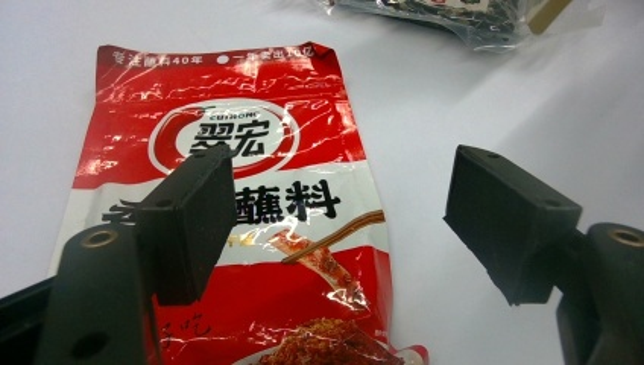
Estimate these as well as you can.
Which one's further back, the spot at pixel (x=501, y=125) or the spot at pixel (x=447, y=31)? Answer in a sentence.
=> From the camera's viewpoint, the farther of the spot at pixel (x=501, y=125) and the spot at pixel (x=447, y=31) is the spot at pixel (x=447, y=31).
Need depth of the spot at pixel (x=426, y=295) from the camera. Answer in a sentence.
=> The z-distance from the camera to the spot at pixel (x=426, y=295) is 149 mm.
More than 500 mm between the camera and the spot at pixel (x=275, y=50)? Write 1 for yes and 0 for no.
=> 0
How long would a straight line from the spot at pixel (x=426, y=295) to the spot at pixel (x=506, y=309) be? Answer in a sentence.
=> Measured point to point, the spot at pixel (x=426, y=295) and the spot at pixel (x=506, y=309) are 36 mm apart.
